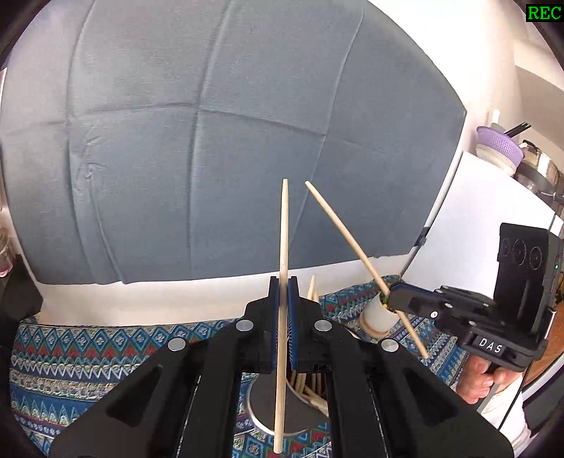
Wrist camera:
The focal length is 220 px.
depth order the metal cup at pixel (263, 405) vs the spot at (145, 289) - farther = spot at (145, 289)
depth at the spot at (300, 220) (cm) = 41.6
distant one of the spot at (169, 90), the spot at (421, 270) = spot at (421, 270)
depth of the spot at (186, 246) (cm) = 34.4
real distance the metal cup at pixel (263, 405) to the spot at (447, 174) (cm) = 85.2
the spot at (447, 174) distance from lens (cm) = 60.2
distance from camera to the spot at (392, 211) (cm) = 54.7
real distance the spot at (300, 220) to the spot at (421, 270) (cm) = 69.4
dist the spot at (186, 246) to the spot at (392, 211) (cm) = 51.6
